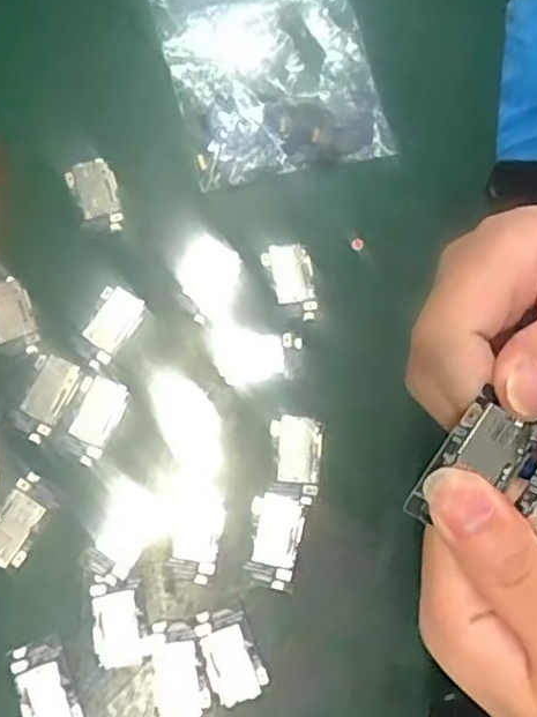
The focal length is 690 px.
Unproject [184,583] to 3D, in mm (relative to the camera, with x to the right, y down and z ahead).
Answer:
(-36, 96, 298)

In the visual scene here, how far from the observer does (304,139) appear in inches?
13.13

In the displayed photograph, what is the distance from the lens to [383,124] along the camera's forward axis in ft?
1.12

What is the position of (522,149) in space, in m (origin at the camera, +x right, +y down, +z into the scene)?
(0.250, -0.206, 0.673)

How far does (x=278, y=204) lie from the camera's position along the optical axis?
33.1 centimetres

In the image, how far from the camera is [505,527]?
0.601 feet

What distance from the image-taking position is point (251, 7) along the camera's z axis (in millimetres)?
345

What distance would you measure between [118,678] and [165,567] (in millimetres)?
47

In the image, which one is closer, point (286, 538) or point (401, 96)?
point (286, 538)

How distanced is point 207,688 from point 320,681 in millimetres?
47

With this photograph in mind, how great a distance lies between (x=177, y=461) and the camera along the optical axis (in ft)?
1.01

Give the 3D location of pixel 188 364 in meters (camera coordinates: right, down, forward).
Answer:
(-0.036, 0.003, 0.315)

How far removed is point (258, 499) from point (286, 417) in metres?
0.04

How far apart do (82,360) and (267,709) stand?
168mm

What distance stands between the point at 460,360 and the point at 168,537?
16.6 centimetres

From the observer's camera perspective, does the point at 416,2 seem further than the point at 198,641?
Yes

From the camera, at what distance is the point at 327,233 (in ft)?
1.09

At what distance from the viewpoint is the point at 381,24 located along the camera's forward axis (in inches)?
13.90

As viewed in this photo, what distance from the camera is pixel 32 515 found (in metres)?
0.30

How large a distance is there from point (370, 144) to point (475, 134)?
0.182ft
